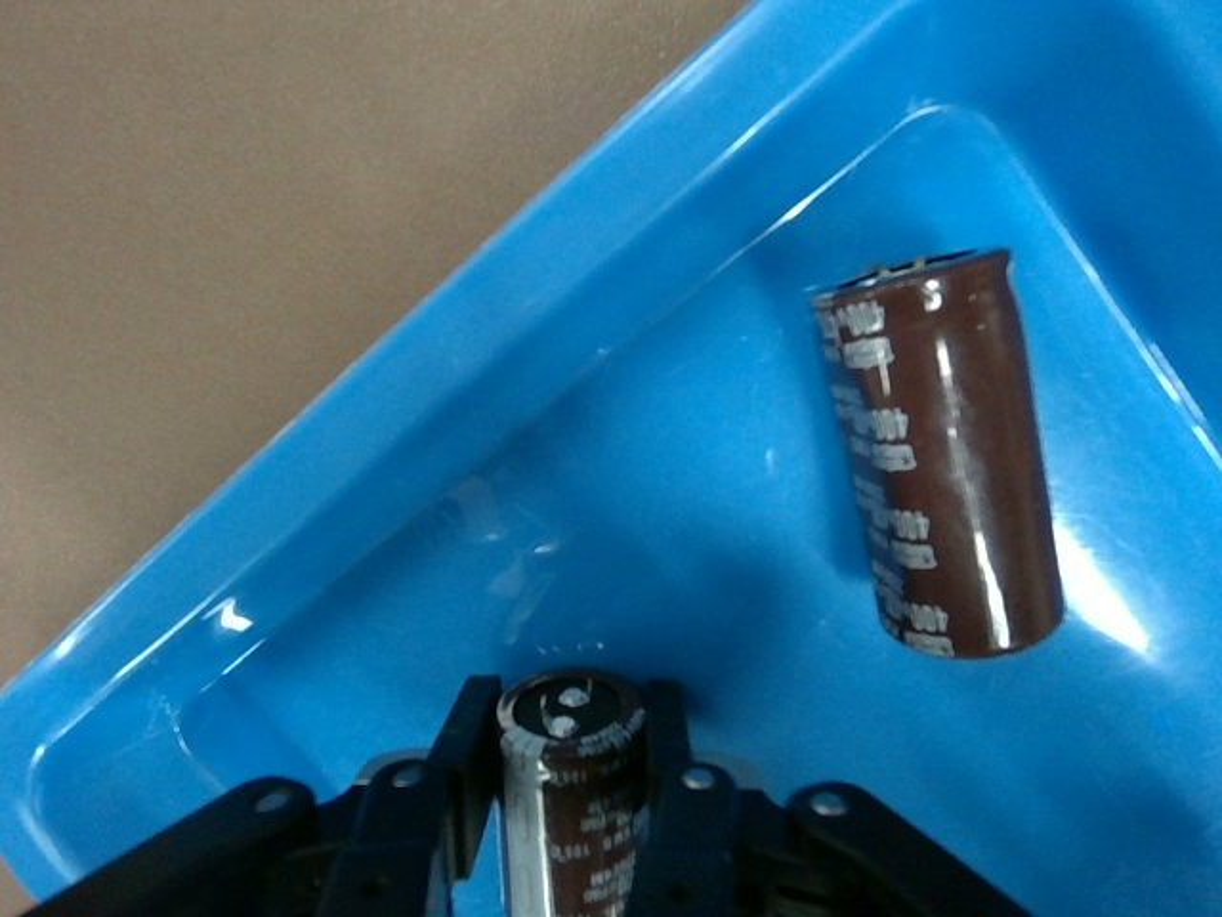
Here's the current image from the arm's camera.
In a left-to-right scan of the image, is the brown capacitor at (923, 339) met before or after the midpoint?
after

From the camera's own point of view, is the brown capacitor toward its right or left?
right

